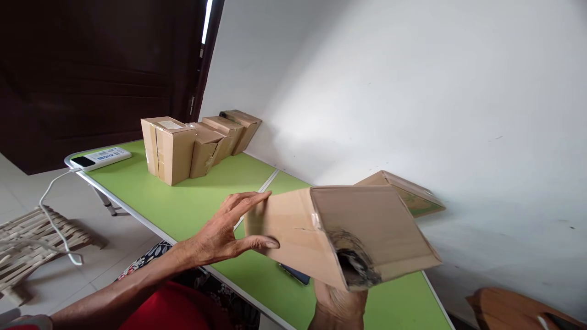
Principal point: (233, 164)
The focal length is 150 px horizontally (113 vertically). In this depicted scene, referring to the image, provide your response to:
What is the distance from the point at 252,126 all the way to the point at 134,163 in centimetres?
50.8

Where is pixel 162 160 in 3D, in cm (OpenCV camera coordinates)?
(-20.3, -1.4, 42.4)

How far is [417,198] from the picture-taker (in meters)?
0.477

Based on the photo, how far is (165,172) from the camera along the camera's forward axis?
45.9 cm

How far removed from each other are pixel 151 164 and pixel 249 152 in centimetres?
51.1

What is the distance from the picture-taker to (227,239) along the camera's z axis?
0.208 meters

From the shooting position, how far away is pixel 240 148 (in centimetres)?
74.0

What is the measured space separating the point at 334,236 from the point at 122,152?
64.5 cm

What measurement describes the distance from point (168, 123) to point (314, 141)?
0.578 metres

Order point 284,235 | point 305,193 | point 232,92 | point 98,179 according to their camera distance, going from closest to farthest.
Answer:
point 305,193 → point 284,235 → point 98,179 → point 232,92

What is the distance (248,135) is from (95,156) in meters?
0.573

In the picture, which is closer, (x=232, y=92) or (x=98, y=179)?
(x=98, y=179)

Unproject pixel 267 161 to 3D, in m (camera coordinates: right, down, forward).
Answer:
(0.186, -0.017, 0.803)

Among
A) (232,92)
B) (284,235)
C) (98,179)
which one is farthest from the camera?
(232,92)

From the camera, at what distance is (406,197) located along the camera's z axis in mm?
481

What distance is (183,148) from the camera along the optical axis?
40.2cm

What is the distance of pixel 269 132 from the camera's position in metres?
0.717

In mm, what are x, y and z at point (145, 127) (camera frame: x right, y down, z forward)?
(-225, -123, 377)

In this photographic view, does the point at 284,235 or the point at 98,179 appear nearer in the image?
the point at 284,235

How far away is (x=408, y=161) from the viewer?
1.764 ft

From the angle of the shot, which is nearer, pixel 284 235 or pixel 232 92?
pixel 284 235

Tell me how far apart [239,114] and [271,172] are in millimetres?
394

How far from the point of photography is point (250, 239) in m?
0.208
